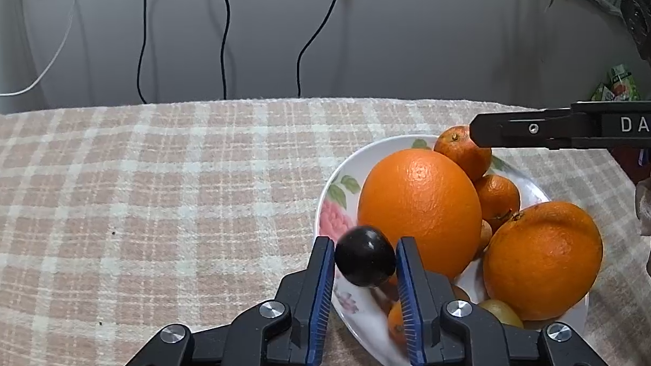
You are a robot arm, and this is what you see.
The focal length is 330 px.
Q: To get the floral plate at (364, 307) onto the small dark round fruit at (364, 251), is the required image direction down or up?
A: up
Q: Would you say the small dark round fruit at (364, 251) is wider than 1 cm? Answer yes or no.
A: yes
